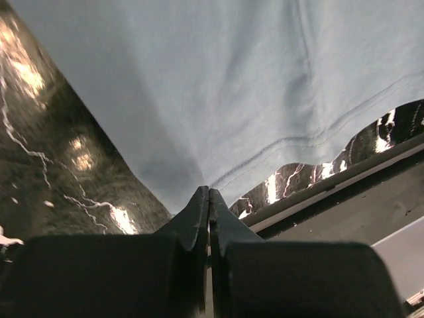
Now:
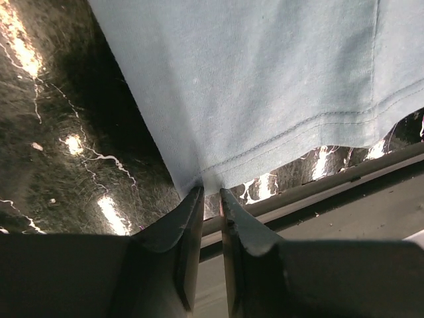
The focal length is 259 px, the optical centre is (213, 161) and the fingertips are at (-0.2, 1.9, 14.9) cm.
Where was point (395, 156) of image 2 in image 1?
[360, 166]
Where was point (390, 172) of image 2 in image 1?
[362, 179]
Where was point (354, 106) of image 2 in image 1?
[306, 133]
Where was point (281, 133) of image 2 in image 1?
[249, 158]
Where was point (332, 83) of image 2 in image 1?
[285, 115]
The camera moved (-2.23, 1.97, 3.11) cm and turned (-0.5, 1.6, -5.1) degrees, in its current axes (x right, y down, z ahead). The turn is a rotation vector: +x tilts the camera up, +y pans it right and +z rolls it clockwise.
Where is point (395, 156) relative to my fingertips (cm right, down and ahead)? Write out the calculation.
Same point in image 1: (360, 166)
Lens distortion: small
With the camera's turn undone = (360, 166) rotated by (0.5, -1.6, 5.1) degrees = (350, 176)
Shift in x = 350 - 395 = -45 px
Pixels from centre = 350 - 213 = 137 px
Depth = (focal length · move right - pixels from centre · move ahead) / shift = (259 · (-2.23) - 137 · 3.11) / (-45) = (-577.57 - 426.07) / (-45) = -1003.64 / (-45) = 22.3 cm
Right of the camera ≈ 16.0 cm
Down from the camera ≈ -0.5 cm
From the fingertips = (right, down, depth) - fingertips = (16.0, -0.5, 22.3) - (-0.2, 1.9, 14.9) = (16.2, -2.4, 7.4) cm
Between the fingers? no
